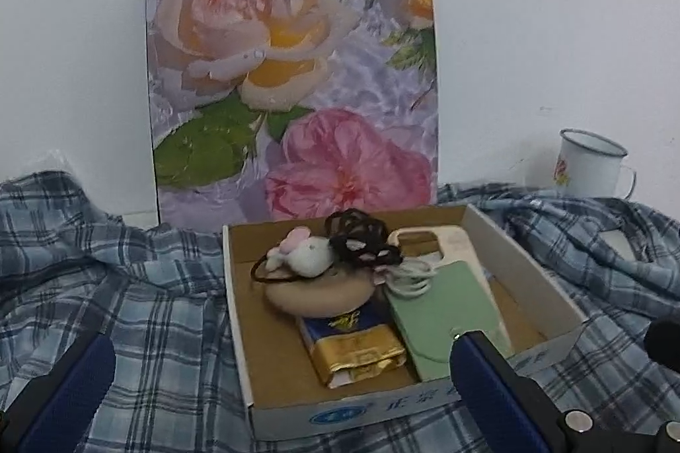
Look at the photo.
The small plush toy width?
Answer:
about 42 millimeters
Depth estimate for the green pouch at (x=457, y=305), please.
Answer:
about 260 millimeters
